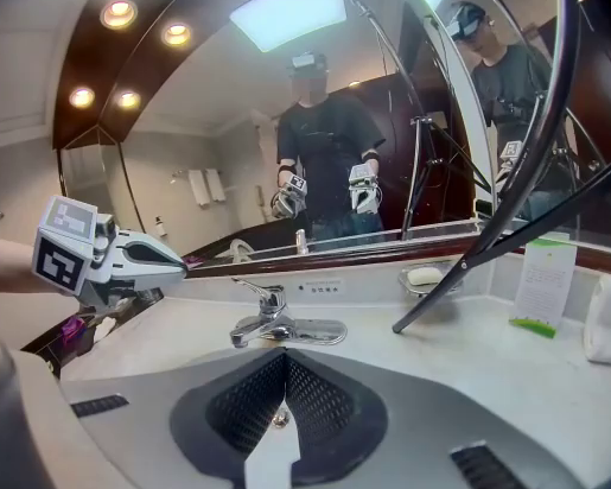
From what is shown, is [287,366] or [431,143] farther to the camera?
[431,143]

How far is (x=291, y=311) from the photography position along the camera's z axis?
0.42 metres

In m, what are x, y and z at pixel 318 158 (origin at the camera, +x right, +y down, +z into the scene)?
(0.070, -0.434, 0.866)

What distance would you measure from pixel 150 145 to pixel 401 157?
1.96m

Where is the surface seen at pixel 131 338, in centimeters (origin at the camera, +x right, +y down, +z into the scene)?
(-61.0, 32.8, 41.2)

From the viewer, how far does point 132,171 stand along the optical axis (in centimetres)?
101.4

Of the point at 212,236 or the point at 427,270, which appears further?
the point at 212,236

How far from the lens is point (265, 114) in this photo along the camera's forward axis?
5.702ft

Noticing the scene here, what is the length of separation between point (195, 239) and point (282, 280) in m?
1.47

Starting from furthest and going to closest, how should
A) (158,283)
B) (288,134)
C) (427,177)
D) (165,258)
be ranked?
(288,134) > (427,177) > (165,258) > (158,283)

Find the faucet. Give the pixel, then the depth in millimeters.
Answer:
[277, 328], 325 millimeters

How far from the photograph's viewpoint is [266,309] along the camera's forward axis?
1.049ft

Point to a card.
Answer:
(541, 283)

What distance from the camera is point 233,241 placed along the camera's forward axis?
1.76m

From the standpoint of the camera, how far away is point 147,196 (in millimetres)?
1132

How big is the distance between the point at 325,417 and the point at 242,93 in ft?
7.00

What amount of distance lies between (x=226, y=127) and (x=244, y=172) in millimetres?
604

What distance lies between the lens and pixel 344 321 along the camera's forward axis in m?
0.35

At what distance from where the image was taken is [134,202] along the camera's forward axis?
3.390 ft
